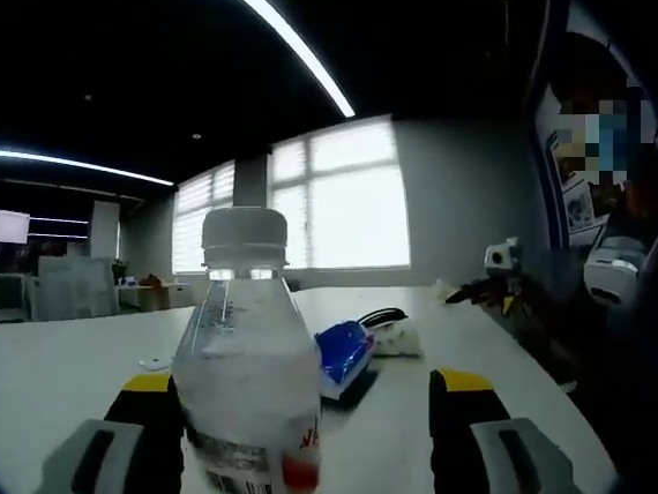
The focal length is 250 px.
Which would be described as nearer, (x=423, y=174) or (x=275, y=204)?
(x=423, y=174)

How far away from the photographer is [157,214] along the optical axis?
451.8 centimetres

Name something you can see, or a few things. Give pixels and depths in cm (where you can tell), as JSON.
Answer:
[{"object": "table", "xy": [51, 372]}, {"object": "bottle", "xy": [249, 389], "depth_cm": 6.0}]

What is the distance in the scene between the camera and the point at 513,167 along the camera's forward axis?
1.955m

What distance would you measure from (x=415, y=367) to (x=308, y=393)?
0.334 m

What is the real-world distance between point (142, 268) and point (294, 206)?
175.72 inches

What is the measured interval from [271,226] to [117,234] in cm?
663.1

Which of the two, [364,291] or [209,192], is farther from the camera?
[209,192]

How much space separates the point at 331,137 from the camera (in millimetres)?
2944

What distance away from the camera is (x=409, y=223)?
2489 mm

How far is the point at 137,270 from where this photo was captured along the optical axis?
477.4cm

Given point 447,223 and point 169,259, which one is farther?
point 169,259

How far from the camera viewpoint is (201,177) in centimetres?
396.4

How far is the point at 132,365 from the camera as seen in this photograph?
0.280 metres

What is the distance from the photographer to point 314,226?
9.816 ft

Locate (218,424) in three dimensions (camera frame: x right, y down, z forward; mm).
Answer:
(-33, 55, 55)

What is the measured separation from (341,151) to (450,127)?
1378 mm

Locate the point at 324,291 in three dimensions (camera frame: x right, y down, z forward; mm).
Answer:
(-28, 313, 1706)
